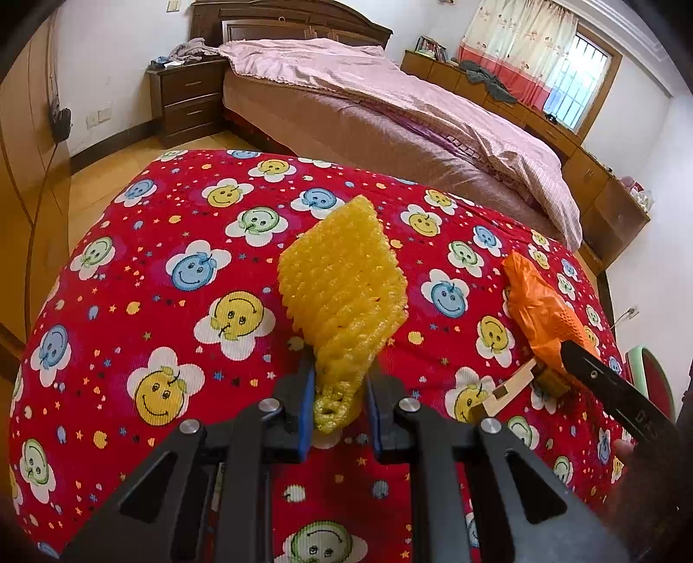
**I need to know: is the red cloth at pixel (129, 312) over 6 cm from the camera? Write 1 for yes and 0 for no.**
1

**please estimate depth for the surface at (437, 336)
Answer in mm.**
148 mm

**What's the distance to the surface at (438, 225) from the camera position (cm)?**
21.6 cm

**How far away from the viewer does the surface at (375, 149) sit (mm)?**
813 mm

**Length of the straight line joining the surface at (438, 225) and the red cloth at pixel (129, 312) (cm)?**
23.5 cm

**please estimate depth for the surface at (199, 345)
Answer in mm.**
114 mm

